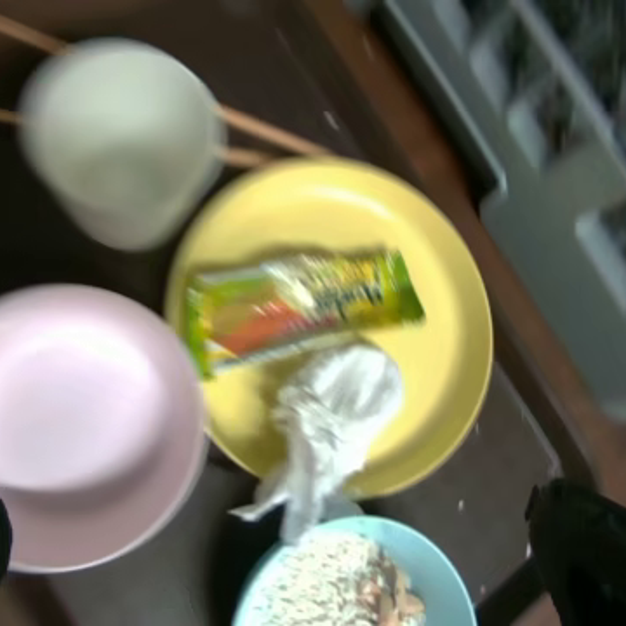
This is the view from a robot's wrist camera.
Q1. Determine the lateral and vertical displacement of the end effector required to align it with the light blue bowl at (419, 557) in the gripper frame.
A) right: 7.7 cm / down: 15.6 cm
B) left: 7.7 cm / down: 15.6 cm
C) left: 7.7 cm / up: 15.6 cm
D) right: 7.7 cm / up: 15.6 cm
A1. A

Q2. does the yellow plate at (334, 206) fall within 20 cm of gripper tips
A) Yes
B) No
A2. B

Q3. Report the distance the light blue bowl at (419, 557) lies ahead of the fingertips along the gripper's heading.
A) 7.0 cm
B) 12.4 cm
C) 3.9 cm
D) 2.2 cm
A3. B

